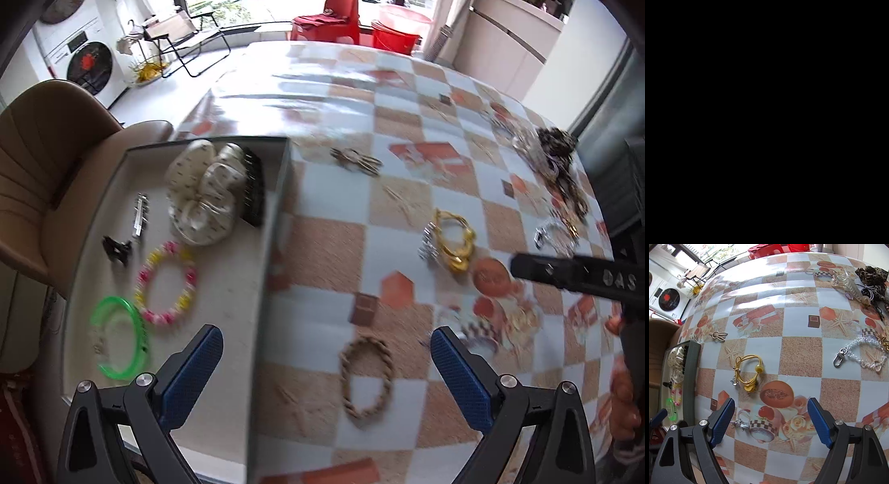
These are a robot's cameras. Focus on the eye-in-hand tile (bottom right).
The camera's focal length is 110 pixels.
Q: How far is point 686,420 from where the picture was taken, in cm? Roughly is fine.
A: 19
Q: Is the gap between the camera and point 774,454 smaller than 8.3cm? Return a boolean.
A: False
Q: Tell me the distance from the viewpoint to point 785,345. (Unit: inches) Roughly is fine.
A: 7
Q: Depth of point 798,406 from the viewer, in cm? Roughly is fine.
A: 15
